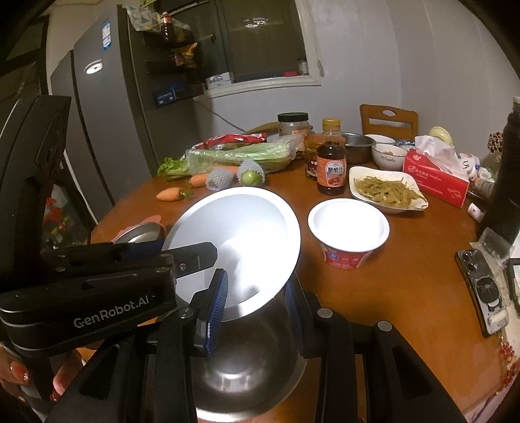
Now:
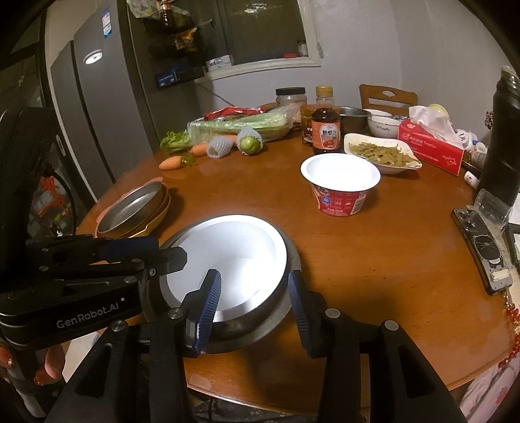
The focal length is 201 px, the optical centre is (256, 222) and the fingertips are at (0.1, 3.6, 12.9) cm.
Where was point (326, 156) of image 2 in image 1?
[333, 203]
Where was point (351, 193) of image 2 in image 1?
[359, 253]
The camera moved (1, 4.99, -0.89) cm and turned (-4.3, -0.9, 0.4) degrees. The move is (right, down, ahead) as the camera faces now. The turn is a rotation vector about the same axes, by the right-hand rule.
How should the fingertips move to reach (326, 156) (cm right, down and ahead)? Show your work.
In image 1: (333, 203)
Lens distortion: too large to triangulate
Depth by eye: about 27.7 cm
Right of the camera: about 10.5 cm
Down from the camera: about -9.9 cm
Offset = (right, down, depth) - fingertips = (10.5, -9.9, 27.7) - (0.1, 3.6, 12.9) = (10.4, -13.5, 14.8) cm
Between the fingers? no
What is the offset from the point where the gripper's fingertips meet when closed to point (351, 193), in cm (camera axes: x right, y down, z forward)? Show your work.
In image 1: (359, 253)
Lens distortion: too large to triangulate
Depth by eye: about 21.2 cm
Right of the camera: about 11.0 cm
Down from the camera: about -3.4 cm
Offset = (right, down, depth) - fingertips = (11.0, -3.4, 21.2) - (0.1, 3.6, 12.9) = (10.9, -7.0, 8.3) cm
Between the fingers? no
